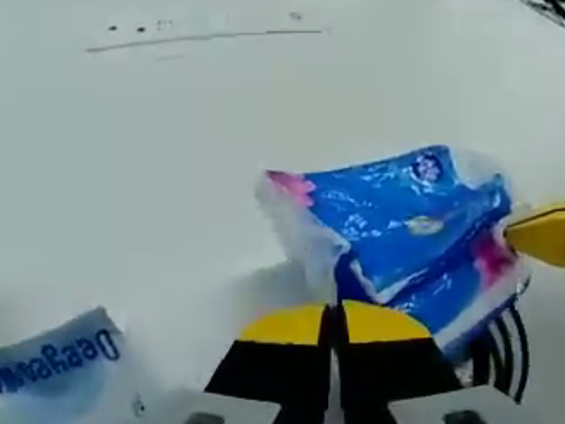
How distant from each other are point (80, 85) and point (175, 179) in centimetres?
14.1

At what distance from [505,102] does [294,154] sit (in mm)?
322

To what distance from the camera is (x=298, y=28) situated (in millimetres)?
402

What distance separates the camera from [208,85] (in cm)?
30.9

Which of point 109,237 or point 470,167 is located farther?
point 109,237

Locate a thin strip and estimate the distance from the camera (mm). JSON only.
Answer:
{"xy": [199, 35], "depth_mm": 355}

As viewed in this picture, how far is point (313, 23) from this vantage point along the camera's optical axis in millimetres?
419

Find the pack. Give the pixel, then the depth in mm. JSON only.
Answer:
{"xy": [412, 227], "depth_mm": 150}

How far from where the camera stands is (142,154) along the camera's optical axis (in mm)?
252

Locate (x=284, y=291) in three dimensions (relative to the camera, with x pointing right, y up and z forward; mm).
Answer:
(0, -47, 215)

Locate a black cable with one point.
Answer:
(510, 353)

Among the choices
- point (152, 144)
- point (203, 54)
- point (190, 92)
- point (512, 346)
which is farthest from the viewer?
point (203, 54)

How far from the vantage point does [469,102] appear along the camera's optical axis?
37.9 centimetres

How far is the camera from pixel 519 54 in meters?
0.536

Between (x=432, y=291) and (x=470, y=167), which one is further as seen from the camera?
(x=470, y=167)

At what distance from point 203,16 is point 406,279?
15.02 inches

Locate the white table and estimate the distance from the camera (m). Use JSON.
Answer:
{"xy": [199, 127], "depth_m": 0.278}

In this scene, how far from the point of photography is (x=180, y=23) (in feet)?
1.194

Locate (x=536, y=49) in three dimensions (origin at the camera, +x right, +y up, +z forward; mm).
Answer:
(544, 330, 589)

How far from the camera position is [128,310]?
19.0 centimetres

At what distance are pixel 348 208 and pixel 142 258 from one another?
13.0 cm
